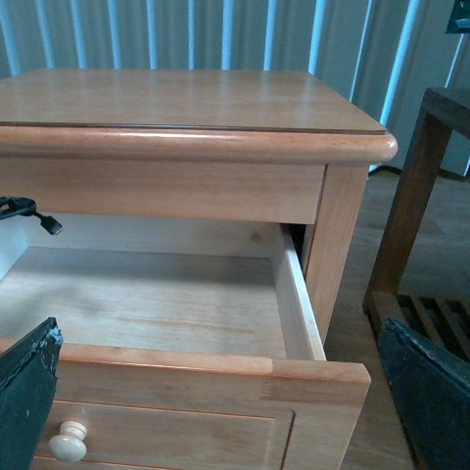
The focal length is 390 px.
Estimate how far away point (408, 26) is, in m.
1.37
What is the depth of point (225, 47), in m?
1.49
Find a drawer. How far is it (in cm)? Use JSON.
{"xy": [194, 366], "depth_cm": 23.0}
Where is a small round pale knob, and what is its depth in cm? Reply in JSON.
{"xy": [68, 447], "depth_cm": 25.1}
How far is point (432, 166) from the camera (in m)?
0.68
